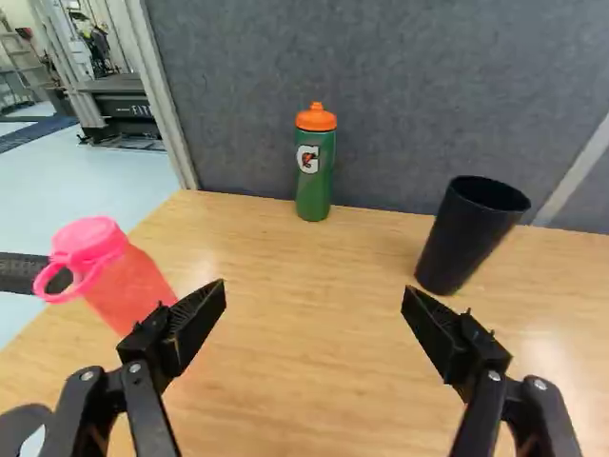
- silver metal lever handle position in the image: No silver metal lever handle in this image.
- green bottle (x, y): (315,171)
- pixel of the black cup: (466,234)
